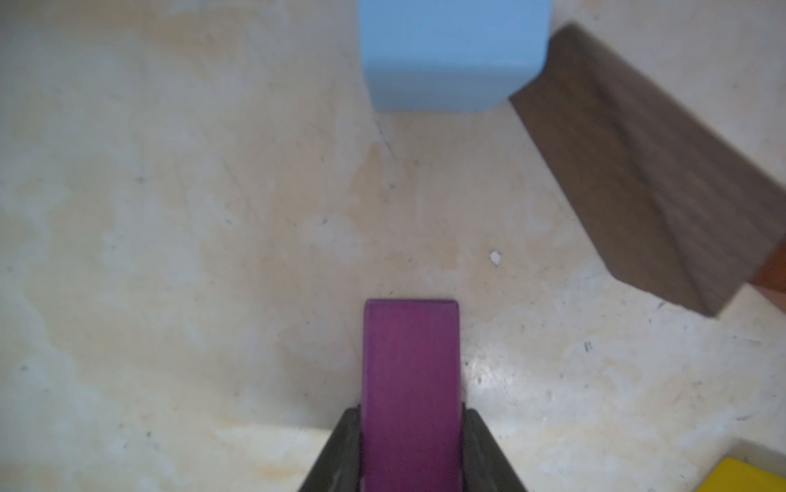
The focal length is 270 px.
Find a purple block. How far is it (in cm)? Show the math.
Position in the image: (410, 407)
Edges: (362, 395), (460, 395)
Apparent size = 460 − 362 = 98 px
Actual size ≈ 2.8 cm
Depth = focal length × actual size / apparent size = 270 × 2.8 / 98 = 7.7 cm
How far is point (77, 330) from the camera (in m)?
0.082
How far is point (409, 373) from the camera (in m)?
0.078
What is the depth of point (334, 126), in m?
0.070
